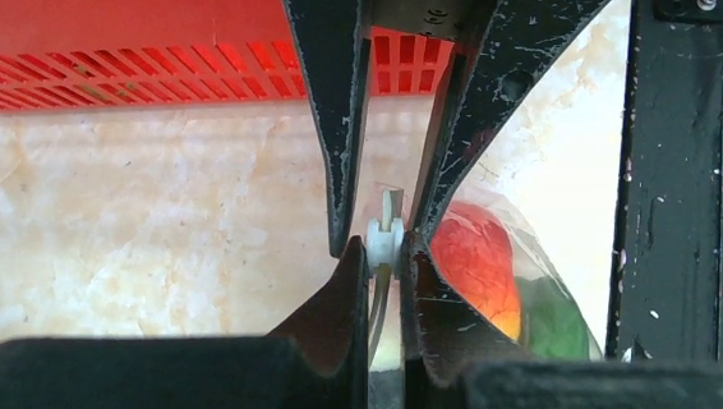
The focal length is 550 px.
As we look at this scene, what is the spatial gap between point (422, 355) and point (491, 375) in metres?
0.038

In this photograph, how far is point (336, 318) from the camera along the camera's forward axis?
91 millimetres

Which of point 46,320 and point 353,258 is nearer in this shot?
point 353,258

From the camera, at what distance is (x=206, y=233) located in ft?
1.341

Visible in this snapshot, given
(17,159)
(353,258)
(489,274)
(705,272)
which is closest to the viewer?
(353,258)

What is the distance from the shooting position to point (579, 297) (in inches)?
14.31

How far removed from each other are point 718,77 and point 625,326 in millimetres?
194

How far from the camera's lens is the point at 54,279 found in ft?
1.365

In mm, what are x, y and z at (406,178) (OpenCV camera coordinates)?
(33, -19, 399)

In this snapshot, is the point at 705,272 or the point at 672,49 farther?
the point at 672,49

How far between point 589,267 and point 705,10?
0.700 feet

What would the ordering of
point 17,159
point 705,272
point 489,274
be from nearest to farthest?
point 489,274 → point 705,272 → point 17,159

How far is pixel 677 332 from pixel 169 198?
0.364m

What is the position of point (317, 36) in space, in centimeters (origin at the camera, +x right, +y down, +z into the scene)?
(-1.0, -3.8, 12.5)

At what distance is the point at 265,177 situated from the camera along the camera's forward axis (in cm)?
41.4

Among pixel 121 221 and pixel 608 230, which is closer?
pixel 608 230

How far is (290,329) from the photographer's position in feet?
0.286

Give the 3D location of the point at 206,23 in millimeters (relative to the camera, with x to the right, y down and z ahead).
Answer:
(-82, -96, 293)

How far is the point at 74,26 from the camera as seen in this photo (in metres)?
0.296

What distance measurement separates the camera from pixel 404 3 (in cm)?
15.4

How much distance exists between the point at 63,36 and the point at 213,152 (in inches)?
5.46

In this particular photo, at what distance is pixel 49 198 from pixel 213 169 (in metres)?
0.131

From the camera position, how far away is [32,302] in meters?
0.414
